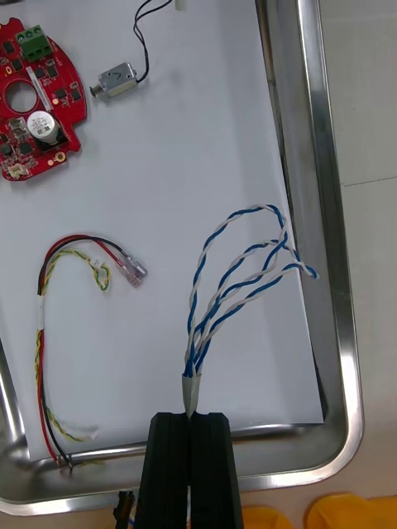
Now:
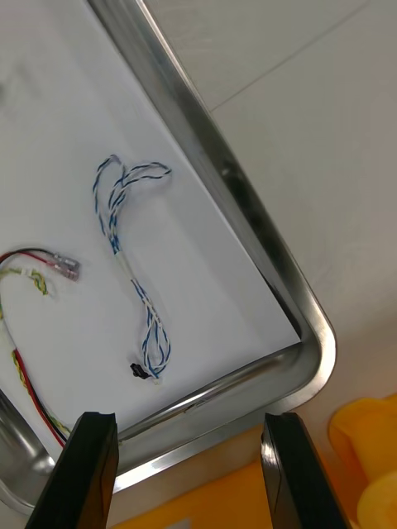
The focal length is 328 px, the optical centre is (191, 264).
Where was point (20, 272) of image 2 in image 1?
[84, 258]
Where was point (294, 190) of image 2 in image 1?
[367, 286]
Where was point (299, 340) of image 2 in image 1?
[323, 421]
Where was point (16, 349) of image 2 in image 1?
[43, 329]
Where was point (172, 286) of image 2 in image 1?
[225, 328]
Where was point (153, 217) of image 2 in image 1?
[236, 260]
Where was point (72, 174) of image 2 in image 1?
[178, 190]
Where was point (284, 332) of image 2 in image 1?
[309, 408]
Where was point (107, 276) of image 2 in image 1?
[168, 295]
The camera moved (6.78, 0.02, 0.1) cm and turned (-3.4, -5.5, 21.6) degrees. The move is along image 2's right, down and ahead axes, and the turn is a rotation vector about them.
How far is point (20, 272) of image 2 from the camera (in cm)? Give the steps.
Same point in image 1: (84, 258)
Lens distortion: small
Without the rotation = (84, 258) rotated by (3.4, 5.5, -21.6) degrees = (119, 272)
Disparity in x = 119 - 20 = 99 px
Pixels from centre = 119 - 191 = -72 px
Depth = (focal length * move right - pixels from centre * move ahead) / disparity = (328 * 6.78 - (-72) * 0.1) / 99 = (2223.84 - (-7.2)) / 99 = 2231.04 / 99 = 22.5 cm
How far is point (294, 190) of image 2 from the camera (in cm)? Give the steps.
Same point in image 1: (367, 286)
Lens distortion: small
Without the rotation = (367, 286) rotated by (3.4, 5.5, -21.6) degrees = (402, 191)
Disparity in x = 402 - 294 = 108 px
Pixels from centre = 402 - 191 = 211 px
Depth = (focal length * move right - pixels from centre * move ahead) / disparity = (328 * 6.78 - 211 * 0.1) / 108 = (2223.84 - 21.1) / 108 = 2202.74 / 108 = 20.4 cm
